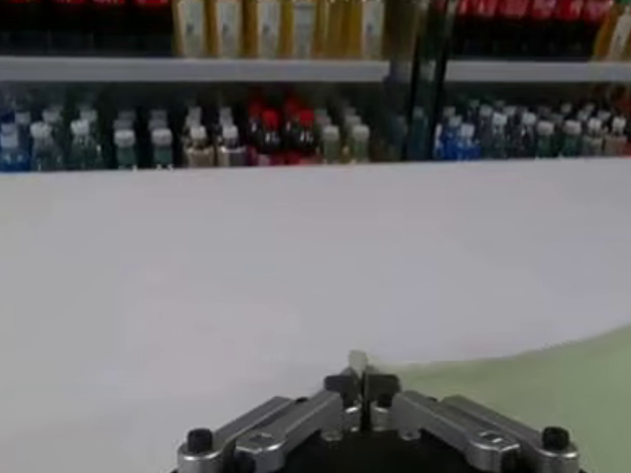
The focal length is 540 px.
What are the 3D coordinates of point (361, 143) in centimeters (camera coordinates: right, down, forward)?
(10.6, -20.9, 122.4)

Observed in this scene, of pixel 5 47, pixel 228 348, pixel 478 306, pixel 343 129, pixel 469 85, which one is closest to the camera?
pixel 228 348

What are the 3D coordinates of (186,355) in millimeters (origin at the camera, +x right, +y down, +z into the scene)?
(-64, 59, 266)

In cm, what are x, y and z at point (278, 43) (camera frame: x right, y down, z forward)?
(-7.4, -39.2, 110.2)

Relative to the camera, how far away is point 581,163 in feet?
1.643

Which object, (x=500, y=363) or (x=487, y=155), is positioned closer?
(x=500, y=363)

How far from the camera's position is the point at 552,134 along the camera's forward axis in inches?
51.82

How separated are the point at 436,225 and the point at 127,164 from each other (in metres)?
0.899

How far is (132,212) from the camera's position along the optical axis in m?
0.374

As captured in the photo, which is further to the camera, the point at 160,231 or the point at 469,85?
the point at 469,85

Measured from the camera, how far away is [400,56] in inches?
43.56

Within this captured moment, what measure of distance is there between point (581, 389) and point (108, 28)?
103.1cm

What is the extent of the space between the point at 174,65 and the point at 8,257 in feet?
2.621

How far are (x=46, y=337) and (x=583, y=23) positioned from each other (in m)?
1.344

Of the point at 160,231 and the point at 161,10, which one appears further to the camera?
the point at 161,10

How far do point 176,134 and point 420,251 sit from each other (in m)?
0.957

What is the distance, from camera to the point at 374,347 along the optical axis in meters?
0.278

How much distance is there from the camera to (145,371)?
0.255 metres

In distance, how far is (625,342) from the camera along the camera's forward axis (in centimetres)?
29.2

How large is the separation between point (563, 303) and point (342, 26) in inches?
36.88

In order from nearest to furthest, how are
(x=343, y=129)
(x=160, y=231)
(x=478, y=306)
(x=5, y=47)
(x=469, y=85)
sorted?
(x=478, y=306) → (x=160, y=231) → (x=5, y=47) → (x=343, y=129) → (x=469, y=85)

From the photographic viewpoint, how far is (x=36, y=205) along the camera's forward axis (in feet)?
1.222

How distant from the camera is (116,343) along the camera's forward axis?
269 mm
